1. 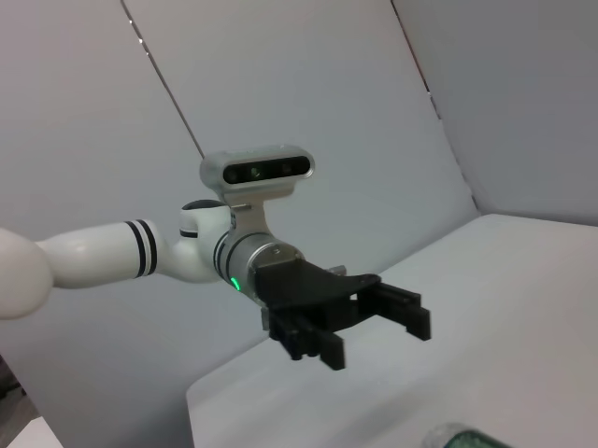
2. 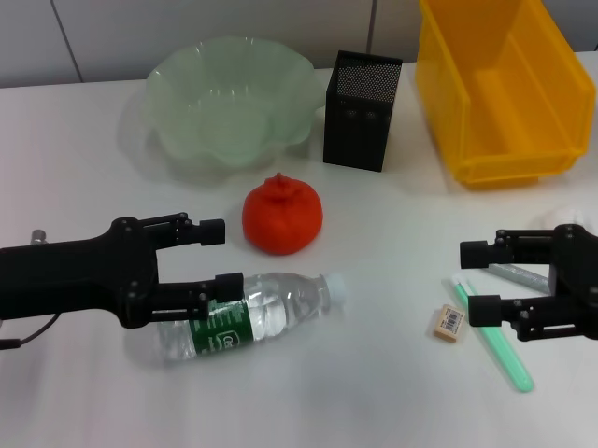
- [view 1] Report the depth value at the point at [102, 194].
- 82.4 centimeters
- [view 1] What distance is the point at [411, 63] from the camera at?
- 96.5 centimeters
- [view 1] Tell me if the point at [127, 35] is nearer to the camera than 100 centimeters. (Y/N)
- Y
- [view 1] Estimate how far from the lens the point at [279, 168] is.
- 49.4 centimeters
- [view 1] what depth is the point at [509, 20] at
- 73.5 centimeters
